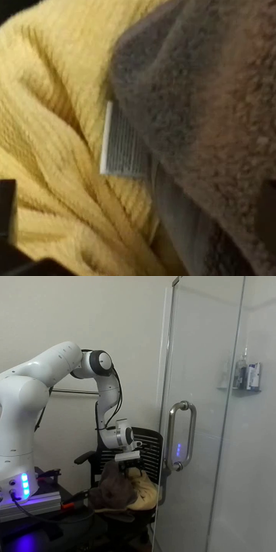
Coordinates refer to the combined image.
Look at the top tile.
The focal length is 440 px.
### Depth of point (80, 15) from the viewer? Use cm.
26.2 centimeters

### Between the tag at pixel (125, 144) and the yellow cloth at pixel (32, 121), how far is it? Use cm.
5.8 centimeters

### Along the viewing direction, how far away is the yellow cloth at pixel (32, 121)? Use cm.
26.4 centimeters

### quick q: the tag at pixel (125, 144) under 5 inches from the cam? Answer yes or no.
No

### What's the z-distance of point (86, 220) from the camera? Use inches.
11.2 inches

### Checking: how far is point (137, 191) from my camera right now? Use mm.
277 millimeters

